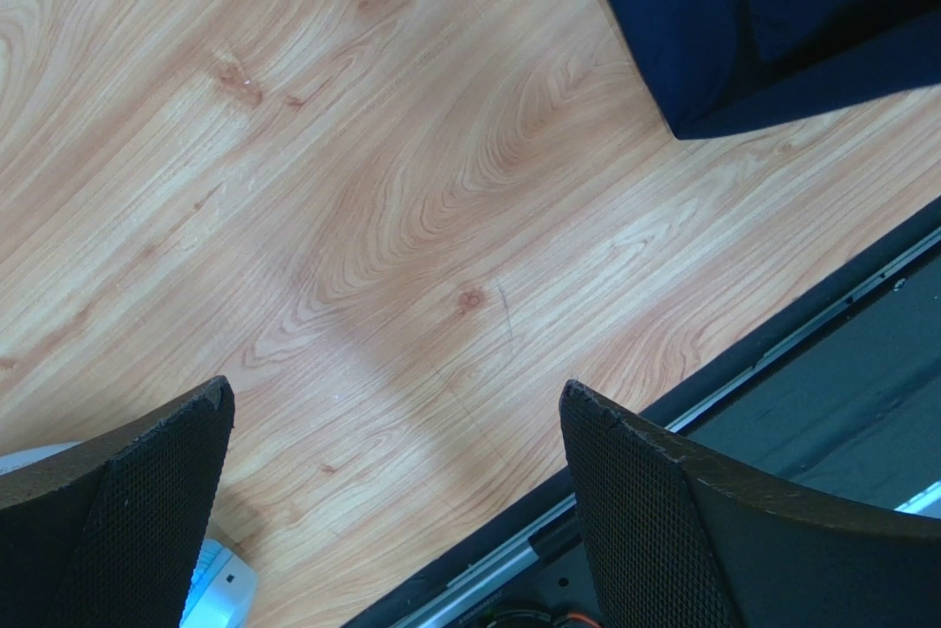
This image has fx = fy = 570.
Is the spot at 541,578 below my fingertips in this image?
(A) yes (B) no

A

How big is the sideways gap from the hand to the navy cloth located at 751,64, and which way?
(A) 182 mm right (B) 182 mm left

A

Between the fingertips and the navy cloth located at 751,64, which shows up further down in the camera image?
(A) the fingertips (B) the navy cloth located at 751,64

A

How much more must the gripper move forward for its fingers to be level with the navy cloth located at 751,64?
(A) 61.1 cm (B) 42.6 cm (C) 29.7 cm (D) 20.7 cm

D

